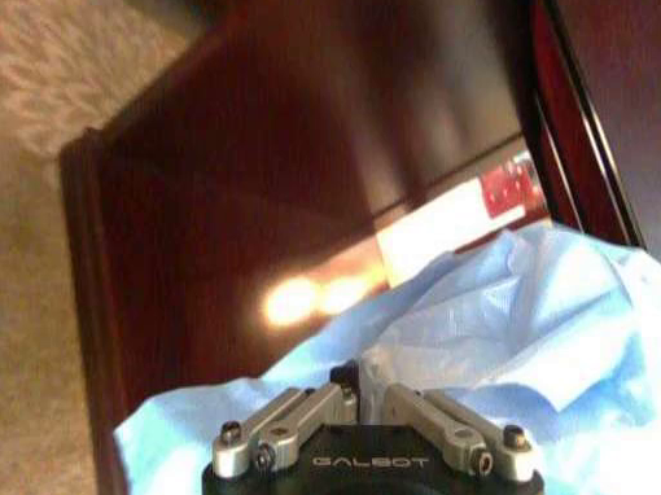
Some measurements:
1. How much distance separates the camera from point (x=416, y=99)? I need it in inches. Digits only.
32.5
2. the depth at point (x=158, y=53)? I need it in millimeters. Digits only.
917
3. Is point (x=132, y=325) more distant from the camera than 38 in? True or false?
false
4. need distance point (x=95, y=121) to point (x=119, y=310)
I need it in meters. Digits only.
0.288
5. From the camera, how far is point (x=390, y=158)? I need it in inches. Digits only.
42.1
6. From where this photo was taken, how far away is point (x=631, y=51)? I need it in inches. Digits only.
13.7
